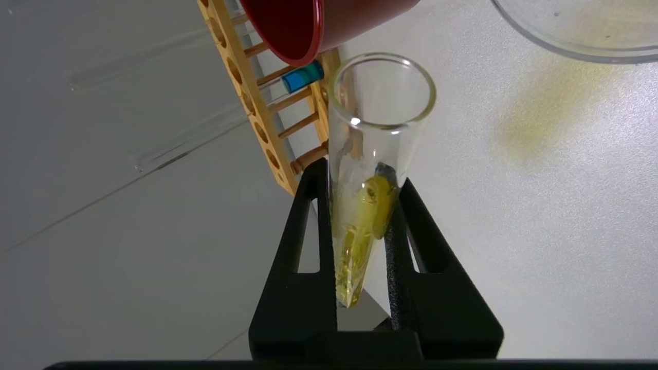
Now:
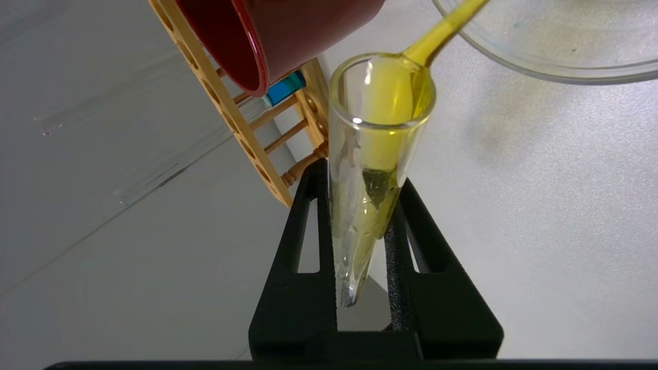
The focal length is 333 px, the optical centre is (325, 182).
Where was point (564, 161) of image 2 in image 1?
[575, 155]
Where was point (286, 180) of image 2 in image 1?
[293, 168]
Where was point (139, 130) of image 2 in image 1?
[145, 110]
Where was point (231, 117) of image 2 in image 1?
[251, 98]
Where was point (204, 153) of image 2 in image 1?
[206, 141]
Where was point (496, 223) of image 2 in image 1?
[499, 219]
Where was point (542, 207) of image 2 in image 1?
[548, 202]
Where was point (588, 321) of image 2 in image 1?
[579, 318]
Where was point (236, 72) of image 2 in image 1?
[279, 43]
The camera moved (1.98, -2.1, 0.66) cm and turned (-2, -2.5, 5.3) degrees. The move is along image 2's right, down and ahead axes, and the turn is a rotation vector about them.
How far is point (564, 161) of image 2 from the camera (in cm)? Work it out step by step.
In image 1: (575, 155)
Lens distortion: small
Corrected for the turn = (575, 155) rotated by (2, 2.5, -5.3) degrees = (595, 118)
Parallax in y = 118 - 161 = -43 px
Pixels from centre = 118 - 182 = -64 px
Depth = (focal length × move down - pixels from centre × move ahead) / parallax = (333 × (-2.1) - (-64) × 0.66) / (-43) = (-699.3 - (-42.24)) / (-43) = -657.06 / (-43) = 15.3 cm
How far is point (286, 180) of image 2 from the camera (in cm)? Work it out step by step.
In image 1: (293, 168)
Lens distortion: small
Corrected for the turn = (293, 168) rotated by (2, 2.5, -5.3) degrees = (306, 159)
Parallax in y = 159 - 180 = -21 px
Pixels from centre = 159 - 182 = -23 px
Depth = (focal length × move down - pixels from centre × move ahead) / parallax = (333 × (-2.1) - (-23) × 0.66) / (-21) = (-699.3 - (-15.18)) / (-21) = -684.12 / (-21) = 32.6 cm
